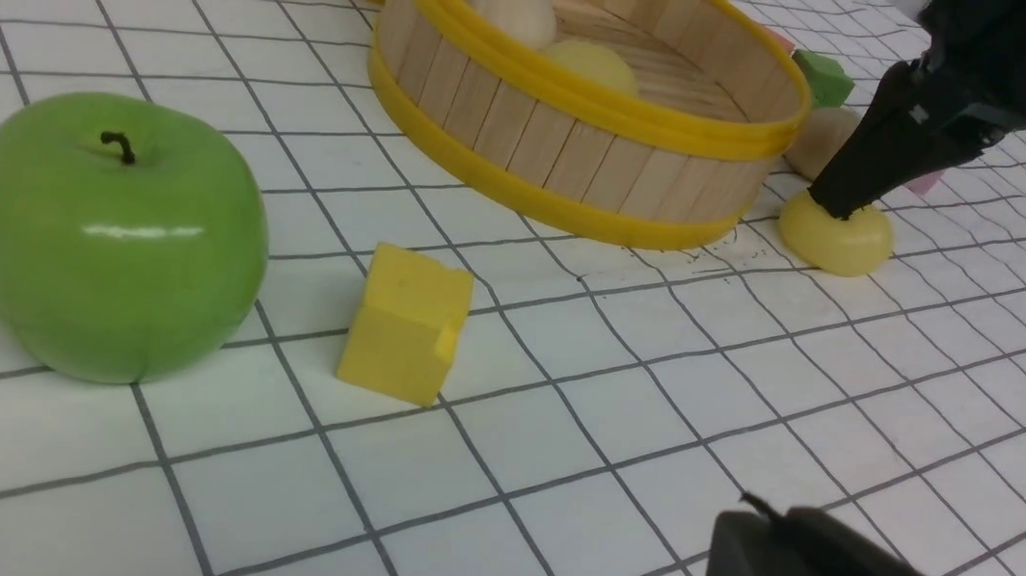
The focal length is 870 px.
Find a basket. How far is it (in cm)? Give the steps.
Pixel: (635, 171)
Endpoints: (397, 124), (800, 124)
Apparent span = 800 - 397 = 403 px
True span ≈ 18.4 cm
Depth = focal length × true span / apparent span = 870 × 18.4 / 403 = 39.7 cm
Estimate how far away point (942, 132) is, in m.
0.387
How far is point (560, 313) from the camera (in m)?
0.347
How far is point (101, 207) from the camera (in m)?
0.212
